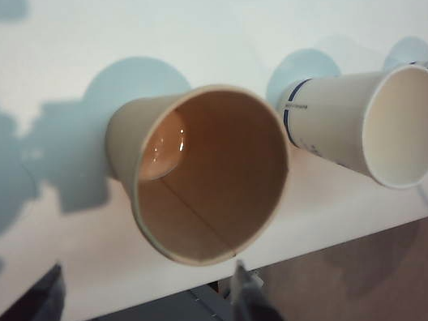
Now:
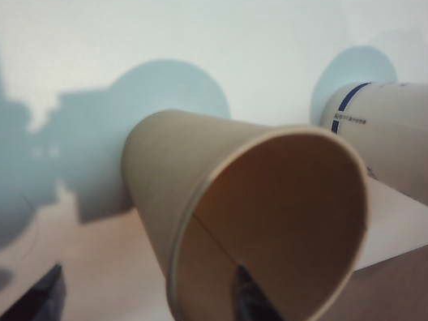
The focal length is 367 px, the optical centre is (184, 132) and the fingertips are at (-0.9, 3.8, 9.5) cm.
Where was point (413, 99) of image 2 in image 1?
[344, 85]
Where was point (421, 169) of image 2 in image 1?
[346, 138]
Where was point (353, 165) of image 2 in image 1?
[272, 118]
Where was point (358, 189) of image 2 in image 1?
[278, 138]
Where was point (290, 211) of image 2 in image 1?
[237, 168]
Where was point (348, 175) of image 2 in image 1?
[270, 127]
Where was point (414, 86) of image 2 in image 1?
[346, 76]
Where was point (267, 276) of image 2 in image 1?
[219, 218]
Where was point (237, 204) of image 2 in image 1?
[200, 173]
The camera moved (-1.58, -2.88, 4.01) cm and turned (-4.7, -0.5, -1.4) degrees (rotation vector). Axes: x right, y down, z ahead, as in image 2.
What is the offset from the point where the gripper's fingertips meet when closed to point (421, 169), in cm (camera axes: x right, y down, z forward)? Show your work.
In image 1: (346, 138)
Lens distortion: small
Without the rotation = (346, 138) rotated by (4.7, 0.5, 1.4) degrees = (350, 112)
Shift in x = 350 - 421 = -71 px
Pixels from centre = 350 - 184 = 166 px
Depth = (focal length * move right - pixels from centre * move ahead) / shift = (367 * (-1.58) - 166 * 4.01) / (-71) = (-579.86 - 665.66) / (-71) = -1245.52 / (-71) = 17.5 cm
Right of the camera = (x - centre x) * depth / focal length = (421 - 184) * 17.5 / 367 = 11.3 cm
Down from the camera = (y - centre y) * depth / focal length = (169 - 132) * 17.5 / 367 = 1.8 cm
Offset = (right, down, depth) - fingertips = (11.3, 1.8, 17.5) - (-0.9, 3.8, 9.5) = (12.2, -2.0, 8.0) cm
Between the fingers? no
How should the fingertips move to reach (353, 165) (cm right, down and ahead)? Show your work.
In image 1: (272, 118)
Lens distortion: small
Without the rotation = (272, 118) rotated by (4.7, 0.5, 1.4) degrees = (277, 90)
Shift in x = 277 - 353 = -76 px
Pixels from centre = 277 - 184 = 93 px
Depth = (focal length * move right - pixels from centre * move ahead) / shift = (367 * (-1.58) - 93 * 4.01) / (-76) = (-579.86 - 372.93) / (-76) = -952.79 / (-76) = 12.5 cm
Right of the camera = (x - centre x) * depth / focal length = (353 - 184) * 12.5 / 367 = 5.8 cm
Down from the camera = (y - centre y) * depth / focal length = (165 - 132) * 12.5 / 367 = 1.1 cm
Offset = (right, down, depth) - fingertips = (5.8, 1.1, 12.5) - (-0.9, 3.8, 9.5) = (6.7, -2.7, 3.0) cm
Between the fingers? no
